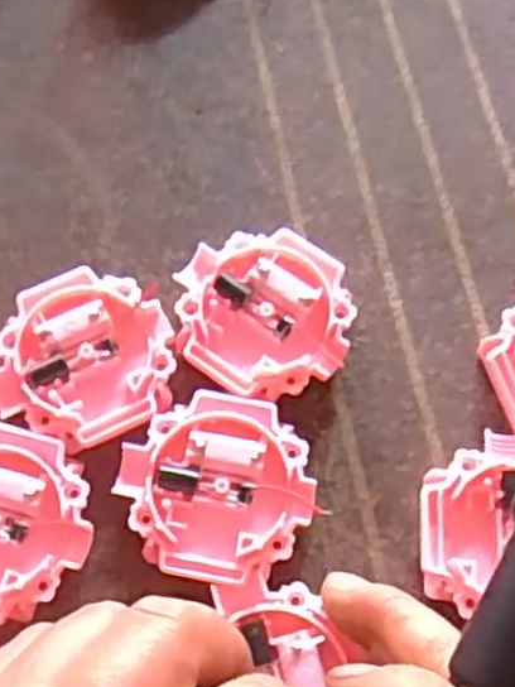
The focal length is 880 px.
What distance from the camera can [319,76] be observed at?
0.312 metres

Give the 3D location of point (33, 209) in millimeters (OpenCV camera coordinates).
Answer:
(-75, -45, 290)

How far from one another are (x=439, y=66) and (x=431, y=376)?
11.7 cm

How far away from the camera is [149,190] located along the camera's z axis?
29.5cm

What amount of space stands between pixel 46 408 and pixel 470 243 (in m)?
0.146

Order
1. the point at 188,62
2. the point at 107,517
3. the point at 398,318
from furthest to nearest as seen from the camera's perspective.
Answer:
the point at 188,62, the point at 398,318, the point at 107,517

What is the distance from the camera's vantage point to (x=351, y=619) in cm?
22.4

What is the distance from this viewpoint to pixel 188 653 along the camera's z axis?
19.3cm

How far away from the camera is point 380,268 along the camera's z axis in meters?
0.288

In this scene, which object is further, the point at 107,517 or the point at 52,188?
the point at 52,188

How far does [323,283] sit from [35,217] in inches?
3.90

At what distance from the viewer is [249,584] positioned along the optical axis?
24.1 cm

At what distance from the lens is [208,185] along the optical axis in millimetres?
296

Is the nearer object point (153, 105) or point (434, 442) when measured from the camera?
point (434, 442)

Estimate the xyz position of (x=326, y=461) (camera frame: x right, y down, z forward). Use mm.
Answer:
(21, 35, 265)

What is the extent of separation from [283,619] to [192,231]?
12.6cm

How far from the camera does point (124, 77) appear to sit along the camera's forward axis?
31.1cm

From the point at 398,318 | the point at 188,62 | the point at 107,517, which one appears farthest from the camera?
the point at 188,62

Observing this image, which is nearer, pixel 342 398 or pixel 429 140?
pixel 342 398

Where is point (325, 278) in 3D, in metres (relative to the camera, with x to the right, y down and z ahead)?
(0.021, -0.020, 0.270)

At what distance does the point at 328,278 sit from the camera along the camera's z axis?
27.1cm

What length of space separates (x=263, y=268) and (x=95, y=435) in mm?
72
